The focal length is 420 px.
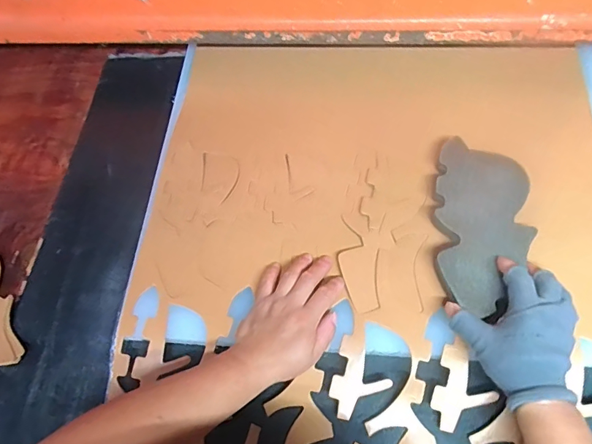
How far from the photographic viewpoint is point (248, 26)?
1.883 feet

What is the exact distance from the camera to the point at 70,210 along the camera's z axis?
1.930ft

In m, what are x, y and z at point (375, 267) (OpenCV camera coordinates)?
(0.089, 0.050, 0.472)

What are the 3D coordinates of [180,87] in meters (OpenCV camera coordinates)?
(-0.171, -0.199, 0.628)

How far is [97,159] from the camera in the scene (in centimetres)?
61.5

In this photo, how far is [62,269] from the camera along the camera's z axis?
54.2 centimetres

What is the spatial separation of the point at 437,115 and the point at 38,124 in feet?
2.010

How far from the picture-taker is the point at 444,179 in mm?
487

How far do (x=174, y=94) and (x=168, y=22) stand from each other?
0.096 meters

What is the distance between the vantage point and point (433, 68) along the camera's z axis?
62.8 centimetres

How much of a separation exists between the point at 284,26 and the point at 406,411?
487 mm

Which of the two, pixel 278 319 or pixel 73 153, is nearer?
pixel 278 319

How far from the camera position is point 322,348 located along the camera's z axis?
1.398 ft

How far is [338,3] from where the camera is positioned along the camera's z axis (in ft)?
1.738

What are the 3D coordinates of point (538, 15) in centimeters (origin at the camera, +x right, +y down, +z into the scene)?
(29.5, -25.1, 51.5)

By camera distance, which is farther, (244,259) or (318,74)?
(318,74)

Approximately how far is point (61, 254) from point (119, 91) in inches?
10.95

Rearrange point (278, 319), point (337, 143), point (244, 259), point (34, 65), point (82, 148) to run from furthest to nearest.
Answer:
point (34, 65), point (82, 148), point (337, 143), point (244, 259), point (278, 319)

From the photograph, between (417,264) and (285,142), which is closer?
(417,264)

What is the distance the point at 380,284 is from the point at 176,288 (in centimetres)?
23.3

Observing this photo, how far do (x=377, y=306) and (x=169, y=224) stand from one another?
264mm

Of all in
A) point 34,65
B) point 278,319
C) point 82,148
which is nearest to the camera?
point 278,319

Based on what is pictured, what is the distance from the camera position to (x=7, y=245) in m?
0.576
